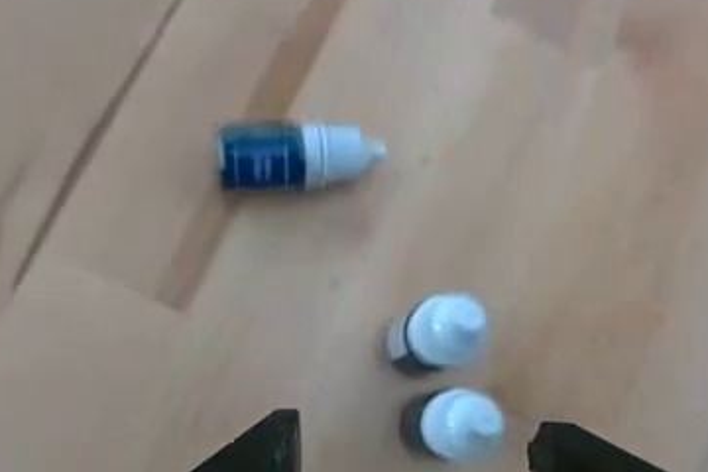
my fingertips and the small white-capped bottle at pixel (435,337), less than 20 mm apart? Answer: No
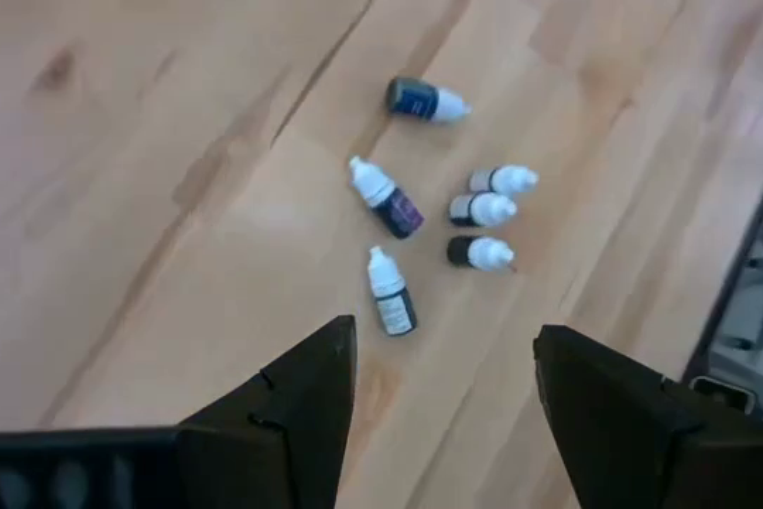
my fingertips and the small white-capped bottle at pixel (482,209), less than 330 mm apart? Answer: Yes
